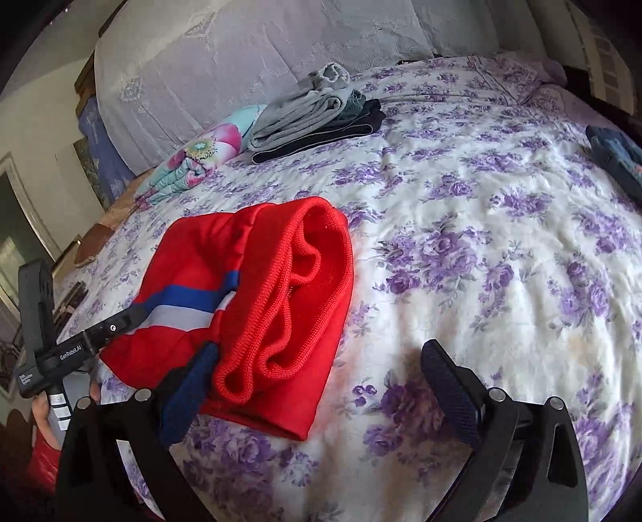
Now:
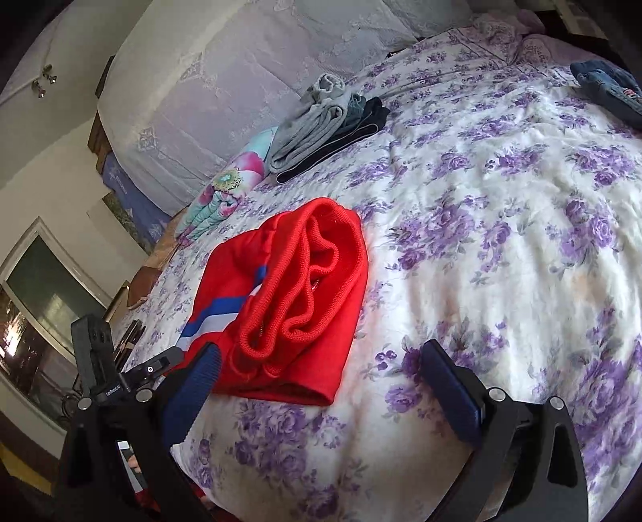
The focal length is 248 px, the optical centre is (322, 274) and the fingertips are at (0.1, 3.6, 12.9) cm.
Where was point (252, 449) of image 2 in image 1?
[205, 473]
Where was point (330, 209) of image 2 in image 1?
[322, 211]
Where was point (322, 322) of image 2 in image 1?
[302, 353]
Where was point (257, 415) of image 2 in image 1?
[212, 435]
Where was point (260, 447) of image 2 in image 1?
[215, 471]
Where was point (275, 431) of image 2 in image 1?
[234, 458]
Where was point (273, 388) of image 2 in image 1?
[235, 413]
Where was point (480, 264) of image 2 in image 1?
[481, 308]
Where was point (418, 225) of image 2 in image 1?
[412, 245]
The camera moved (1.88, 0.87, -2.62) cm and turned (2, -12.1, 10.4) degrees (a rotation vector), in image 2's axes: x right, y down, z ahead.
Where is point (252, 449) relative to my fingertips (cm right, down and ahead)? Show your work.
Same point in image 1: (205, 473)
Lens distortion: too large to triangulate
Depth by eye: about 11.6 cm
Right of the camera: about -4.2 cm
Down from the camera: about 10.5 cm
Offset = (right, down, depth) - fingertips = (-4.2, 10.5, 11.6) - (0.1, 3.6, 12.9) = (-4.3, 6.9, -1.3) cm
Between the fingers? no
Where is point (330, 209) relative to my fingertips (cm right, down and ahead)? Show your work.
Same point in image 1: (322, 211)
Lens distortion: small
Without the rotation = (322, 211) rotated by (-2, 12.1, -10.4) degrees = (364, 215)
Parallax in x = 364 - 330 = 34 px
Pixels from centre = 364 - 322 = 42 px
Depth = (focal length * move right - pixels from centre * move ahead) / parallax = (248 * 1.88 - 42 * (-2.62)) / 34 = (466.24 - (-110.04)) / 34 = 576.28 / 34 = 16.9 cm
Right of the camera = (x - centre x) * depth / focal length = (330 - 322) * 16.9 / 248 = 0.5 cm
Down from the camera = (y - centre y) * depth / focal length = (209 - 274) * 16.9 / 248 = -4.4 cm
Offset = (right, down, depth) - fingertips = (0.5, -4.4, 16.9) - (0.1, 3.6, 12.9) = (0.4, -8.0, 4.0) cm
Between the fingers? no
